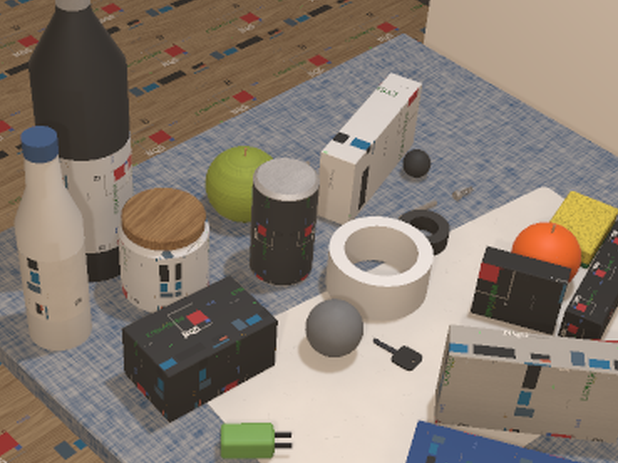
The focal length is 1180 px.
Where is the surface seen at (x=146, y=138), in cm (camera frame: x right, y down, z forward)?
(-37.1, -21.2, 272.7)

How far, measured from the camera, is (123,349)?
3.591ft

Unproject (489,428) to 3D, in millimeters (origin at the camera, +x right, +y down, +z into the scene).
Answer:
(169, 184, 1092)

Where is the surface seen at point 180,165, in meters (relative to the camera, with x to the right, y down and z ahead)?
(-0.148, -0.075, 1.364)

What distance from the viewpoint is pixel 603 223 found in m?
1.29

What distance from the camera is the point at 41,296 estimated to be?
1.09m

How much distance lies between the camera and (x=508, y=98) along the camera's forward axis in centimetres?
151.3

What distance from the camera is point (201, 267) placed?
1163 mm

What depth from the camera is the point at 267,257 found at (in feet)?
3.92

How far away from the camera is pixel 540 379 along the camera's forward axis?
104.3 centimetres

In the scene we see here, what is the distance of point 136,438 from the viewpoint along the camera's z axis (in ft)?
3.48

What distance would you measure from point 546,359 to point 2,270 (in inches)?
21.92

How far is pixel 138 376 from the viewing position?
1.09 m
